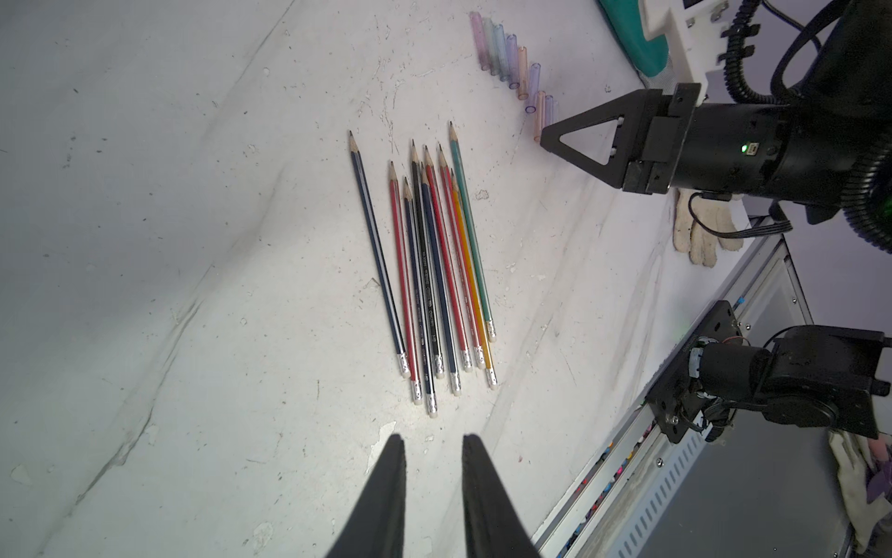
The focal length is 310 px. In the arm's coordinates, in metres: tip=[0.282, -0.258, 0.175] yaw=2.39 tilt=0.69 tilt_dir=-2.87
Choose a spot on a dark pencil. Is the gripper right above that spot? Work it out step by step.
Dark pencil: at (354, 149)
Going straight down, the gripper lands at: (357, 367)
Error right in the image ≈ -0.008 m
Error up in the image ≈ 0.157 m
Image right, in the arm's axes = (cos(yaw), sin(yaw)) = (cos(2.39), sin(2.39)) = (-0.731, 0.683)
Image up, in the arm's axes = (-sin(yaw), cos(yaw)) = (-0.683, -0.731)
Move = error right × image right + error up × image up = -0.008 × (-0.731, 0.683) + 0.157 × (-0.683, -0.731) = (-0.101, -0.120) m
Goal = tip + move = (0.282, -0.258) + (-0.101, -0.120) = (0.181, -0.378) m
Distance to move = √((-0.101)² + (-0.120)²) = 0.157 m
Lined up (within 0.02 m)? 0.157 ≥ 0.02, so no
